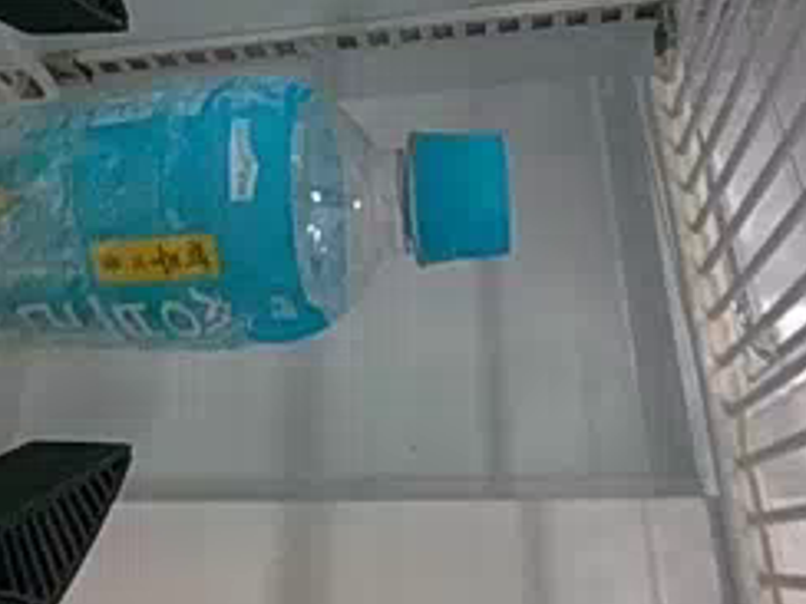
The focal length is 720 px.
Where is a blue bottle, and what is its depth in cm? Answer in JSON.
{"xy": [183, 216], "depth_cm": 15.0}
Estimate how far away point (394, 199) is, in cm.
16.9
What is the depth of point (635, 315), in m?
0.29
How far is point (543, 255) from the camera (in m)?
0.31
